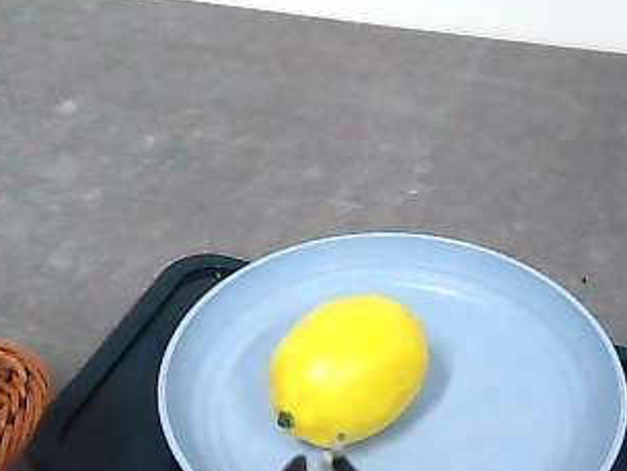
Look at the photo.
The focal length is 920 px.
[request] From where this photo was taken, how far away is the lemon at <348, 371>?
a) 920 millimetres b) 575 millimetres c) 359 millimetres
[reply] c) 359 millimetres
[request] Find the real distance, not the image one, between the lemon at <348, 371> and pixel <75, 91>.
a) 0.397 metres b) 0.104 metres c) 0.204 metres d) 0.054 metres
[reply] a) 0.397 metres
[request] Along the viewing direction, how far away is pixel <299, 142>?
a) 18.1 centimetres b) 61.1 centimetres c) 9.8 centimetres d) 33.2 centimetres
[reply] b) 61.1 centimetres
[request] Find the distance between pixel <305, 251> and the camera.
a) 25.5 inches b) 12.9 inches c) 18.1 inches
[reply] c) 18.1 inches
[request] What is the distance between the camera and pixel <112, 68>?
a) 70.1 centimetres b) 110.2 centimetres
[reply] a) 70.1 centimetres
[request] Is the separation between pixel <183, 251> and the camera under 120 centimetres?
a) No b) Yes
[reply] b) Yes
